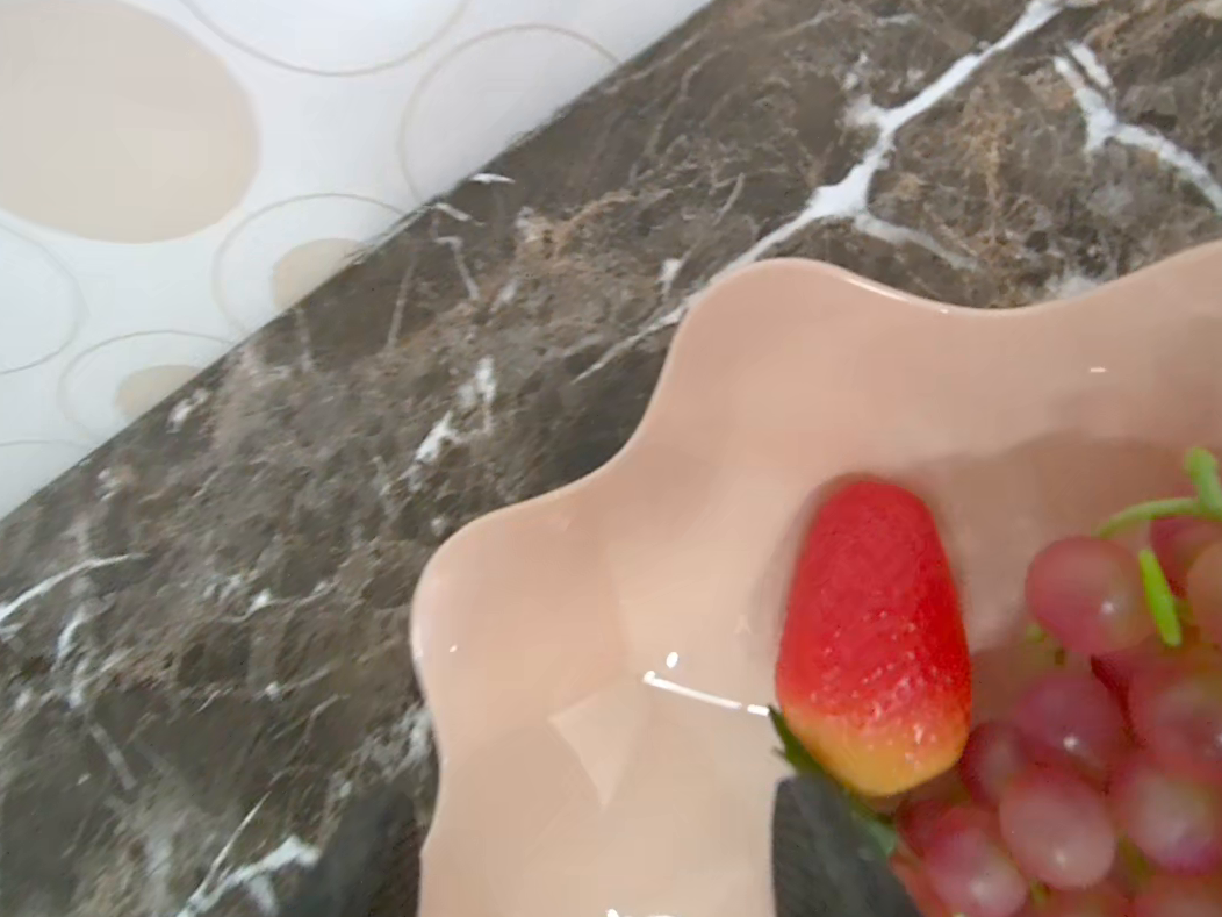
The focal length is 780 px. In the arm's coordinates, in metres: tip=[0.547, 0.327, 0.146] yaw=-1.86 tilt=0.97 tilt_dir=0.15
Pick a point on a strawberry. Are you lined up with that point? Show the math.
Strawberry: at (871, 639)
Going straight down, the gripper lands at: (854, 756)
Error right in the image ≈ 0.016 m
Error up in the image ≈ 0.024 m
Image right, in the arm's axes = (cos(yaw), sin(yaw)) = (cos(-1.86), sin(-1.86)) = (-0.285, -0.958)
Image up, in the arm's axes = (-sin(yaw), cos(yaw)) = (0.958, -0.285)
Move = error right · image right + error up · image up = 0.016 · (-0.285, -0.958) + 0.024 · (0.958, -0.285) = (0.018, -0.022) m
New position = tip + move = (0.547, 0.327) + (0.018, -0.022) = (0.565, 0.305) m
Distance to move = √(0.018² + (-0.022)²) = 0.028 m
Lined up (within 0.02 m)? 0.028 ≥ 0.02, so no
